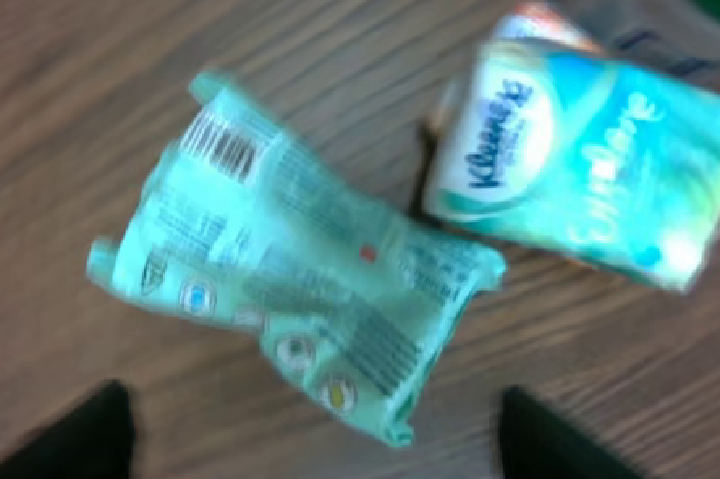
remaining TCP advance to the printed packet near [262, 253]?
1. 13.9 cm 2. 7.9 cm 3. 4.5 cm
2
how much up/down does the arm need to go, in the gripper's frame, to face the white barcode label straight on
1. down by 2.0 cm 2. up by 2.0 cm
2
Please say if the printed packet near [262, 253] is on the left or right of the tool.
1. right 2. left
2
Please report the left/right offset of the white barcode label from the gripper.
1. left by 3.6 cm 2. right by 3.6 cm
1
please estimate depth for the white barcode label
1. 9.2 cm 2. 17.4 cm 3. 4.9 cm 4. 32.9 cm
2
